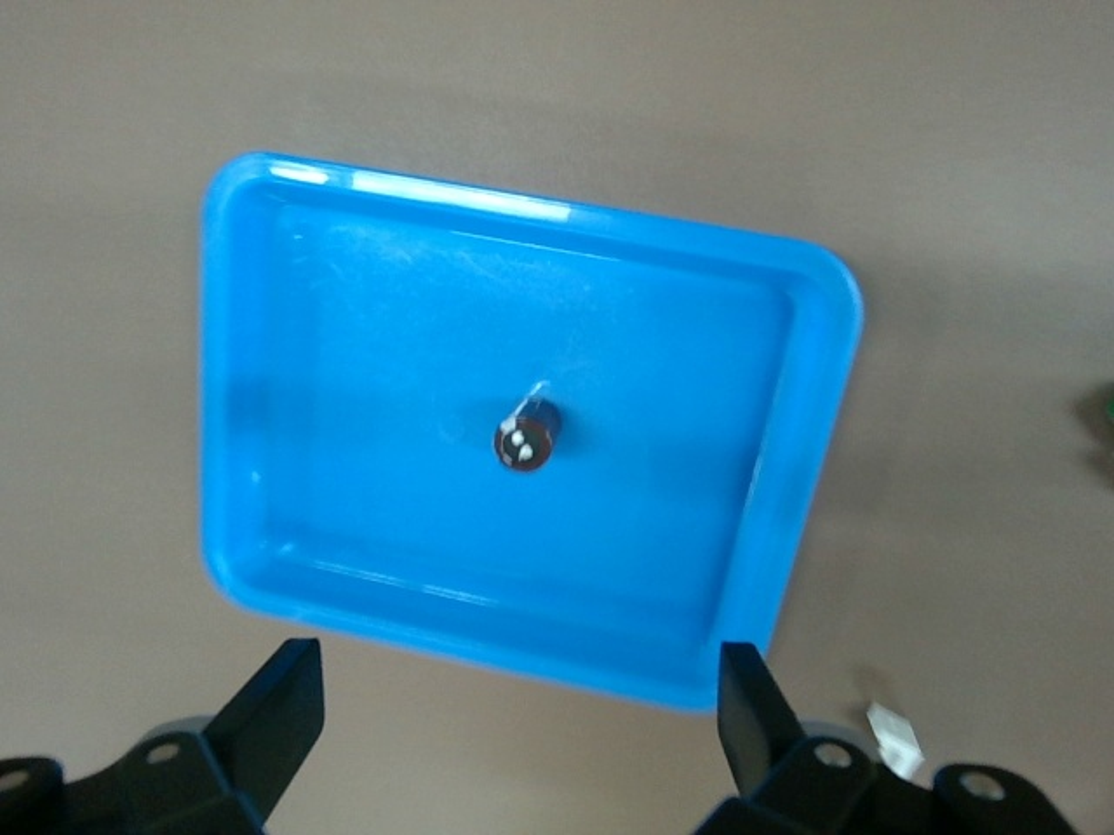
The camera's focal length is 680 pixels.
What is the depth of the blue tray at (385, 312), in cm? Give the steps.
Physical size ≈ 33.3 cm
Edge pixels: (202, 377), (814, 488)
Size in the image = √((814 − 202)² + (488 − 377)²) = 622 px
Depth = focal length × physical size ÷ size in the image = 680 × 33.3 ÷ 622 = 36.4 cm
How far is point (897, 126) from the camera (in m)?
0.32
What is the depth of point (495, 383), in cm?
37.9
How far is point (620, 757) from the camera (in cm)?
44.0
